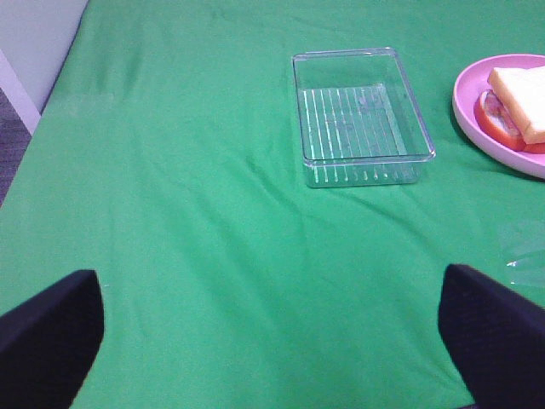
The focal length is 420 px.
[INFO] the spot at 296,57 z distance from camera (m): 0.54
[INFO] camera-nearest of the spot at 355,181 and the spot at 252,313: spot at 252,313
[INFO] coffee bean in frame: 0
